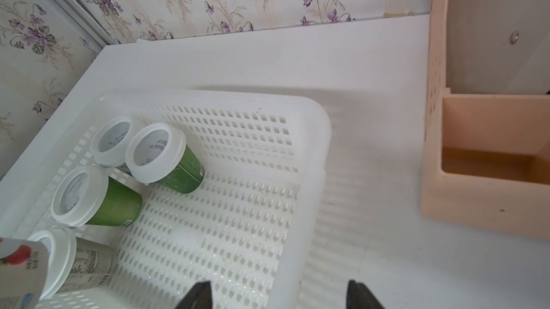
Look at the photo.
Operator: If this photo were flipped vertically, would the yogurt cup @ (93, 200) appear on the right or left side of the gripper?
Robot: left
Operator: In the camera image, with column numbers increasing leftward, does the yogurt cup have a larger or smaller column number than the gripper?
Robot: larger
